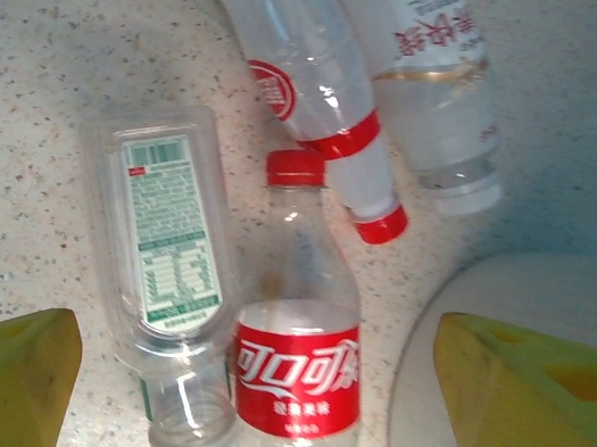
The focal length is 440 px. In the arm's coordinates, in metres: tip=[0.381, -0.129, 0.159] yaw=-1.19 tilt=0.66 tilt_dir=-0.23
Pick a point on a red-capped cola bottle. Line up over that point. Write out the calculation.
Red-capped cola bottle: at (298, 356)
Going straight down, the gripper lands at: (168, 273)
Error right in the picture ≈ 0.057 m
Error up in the picture ≈ -0.039 m
Picture right, in the arm's axes = (cos(yaw), sin(yaw)) = (cos(-1.19), sin(-1.19)) = (0.372, -0.928)
Picture up, in the arm's axes = (-sin(yaw), cos(yaw)) = (0.928, 0.372)
Move = error right × picture right + error up × picture up = 0.057 × (0.372, -0.928) + (-0.039) × (0.928, 0.372) = (-0.015, -0.067) m
New position = tip + move = (0.381, -0.129) + (-0.015, -0.067) = (0.366, -0.196) m
Length of the move = √((-0.015)² + (-0.067)²) = 0.069 m
Lined up before the move (within 0.02 m)? 0.069 ≥ 0.02, so no
